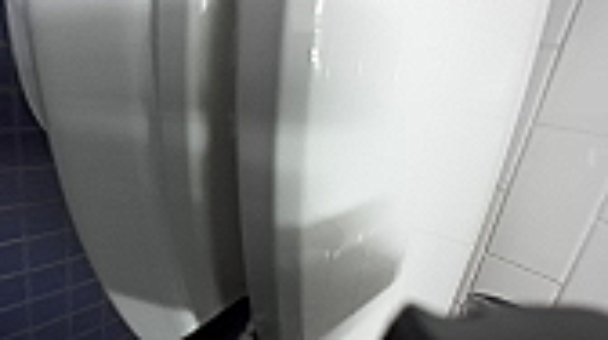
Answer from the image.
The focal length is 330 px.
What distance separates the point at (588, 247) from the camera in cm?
33.0

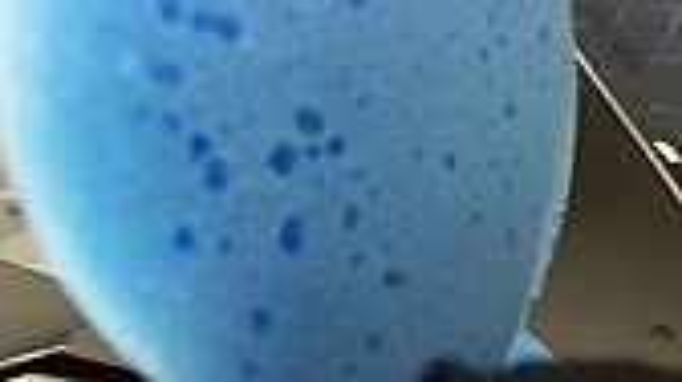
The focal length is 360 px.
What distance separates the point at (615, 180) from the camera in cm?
20.6

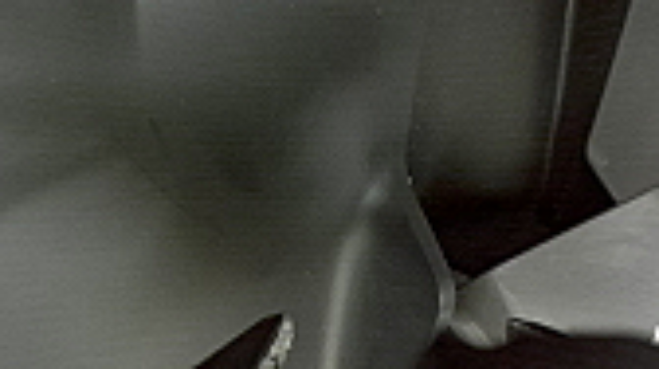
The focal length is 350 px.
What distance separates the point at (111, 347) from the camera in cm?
13.8

